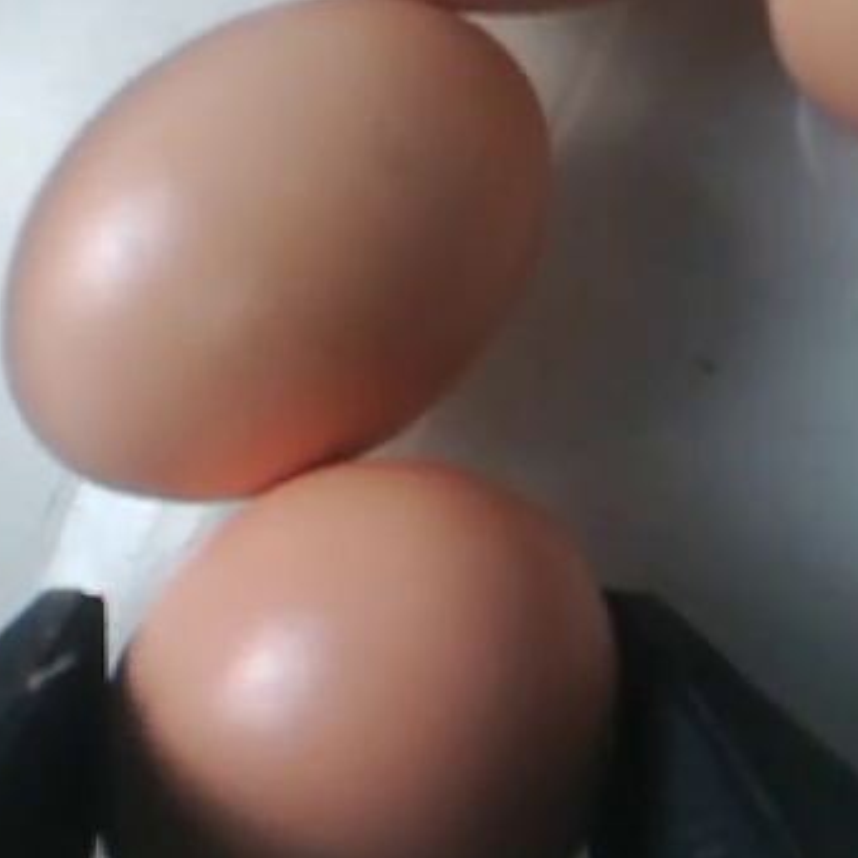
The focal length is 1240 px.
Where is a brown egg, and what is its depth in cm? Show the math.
Pixel: (368, 684)
Edge pixels: (119, 717), (604, 751)
Size in the image = √((604 - 119)² + (751 - 717)²) = 486 px
Physical size ≈ 3.9 cm
Depth = focal length × physical size / size in the image = 1240 × 3.9 / 486 = 10.0 cm
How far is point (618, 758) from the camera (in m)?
0.105
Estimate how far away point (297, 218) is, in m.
0.106
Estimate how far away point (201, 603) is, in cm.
10.2
